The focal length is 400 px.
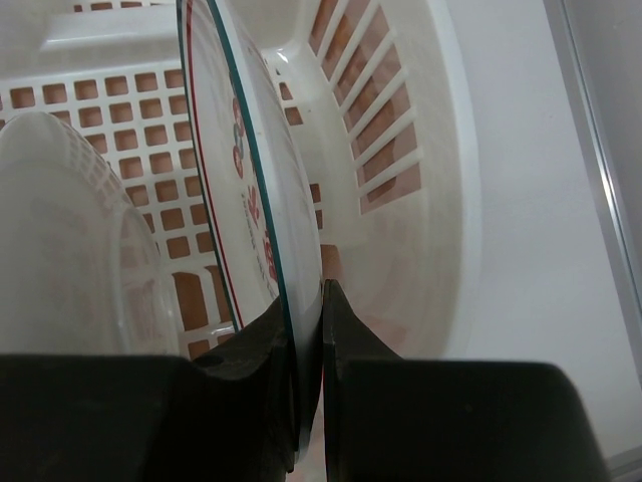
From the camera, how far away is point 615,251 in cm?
37.9

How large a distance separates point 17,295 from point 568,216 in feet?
1.341

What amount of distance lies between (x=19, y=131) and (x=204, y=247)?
16.7 cm

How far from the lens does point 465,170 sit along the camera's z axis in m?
0.174

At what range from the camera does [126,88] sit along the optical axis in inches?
11.82

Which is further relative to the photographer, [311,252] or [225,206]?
[225,206]

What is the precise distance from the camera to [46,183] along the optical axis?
137 mm

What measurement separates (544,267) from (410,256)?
0.700 ft

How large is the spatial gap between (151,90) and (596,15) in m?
0.441

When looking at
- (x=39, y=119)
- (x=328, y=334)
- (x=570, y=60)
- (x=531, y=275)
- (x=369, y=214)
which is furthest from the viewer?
(x=570, y=60)

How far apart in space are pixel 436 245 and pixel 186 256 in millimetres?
193

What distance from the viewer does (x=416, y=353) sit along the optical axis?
183 millimetres

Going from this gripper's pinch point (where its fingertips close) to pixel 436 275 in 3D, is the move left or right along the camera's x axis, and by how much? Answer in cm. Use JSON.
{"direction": "right", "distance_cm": 5.6}

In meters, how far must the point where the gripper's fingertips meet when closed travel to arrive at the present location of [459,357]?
0.071

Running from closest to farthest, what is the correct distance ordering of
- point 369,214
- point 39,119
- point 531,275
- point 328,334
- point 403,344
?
1. point 328,334
2. point 39,119
3. point 403,344
4. point 369,214
5. point 531,275

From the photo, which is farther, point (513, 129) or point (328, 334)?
point (513, 129)

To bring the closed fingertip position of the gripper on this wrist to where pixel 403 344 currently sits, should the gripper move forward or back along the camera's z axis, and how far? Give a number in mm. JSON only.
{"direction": "forward", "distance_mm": 47}

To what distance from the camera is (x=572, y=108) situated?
0.385 meters

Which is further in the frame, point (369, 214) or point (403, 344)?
point (369, 214)

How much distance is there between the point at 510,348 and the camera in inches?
13.71

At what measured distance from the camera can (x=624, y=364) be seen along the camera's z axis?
0.369 meters

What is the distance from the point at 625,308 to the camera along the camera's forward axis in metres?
0.375

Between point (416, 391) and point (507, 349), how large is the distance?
0.360m

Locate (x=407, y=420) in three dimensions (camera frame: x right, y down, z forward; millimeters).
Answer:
(6, 14, 31)

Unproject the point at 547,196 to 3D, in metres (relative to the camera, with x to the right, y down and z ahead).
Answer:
(0.204, -0.039, 0.367)

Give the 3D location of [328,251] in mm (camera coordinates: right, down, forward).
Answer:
(-1, 9, 278)

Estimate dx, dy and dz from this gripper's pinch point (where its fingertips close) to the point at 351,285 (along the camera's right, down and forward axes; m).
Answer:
(0.021, 0.014, 0.128)
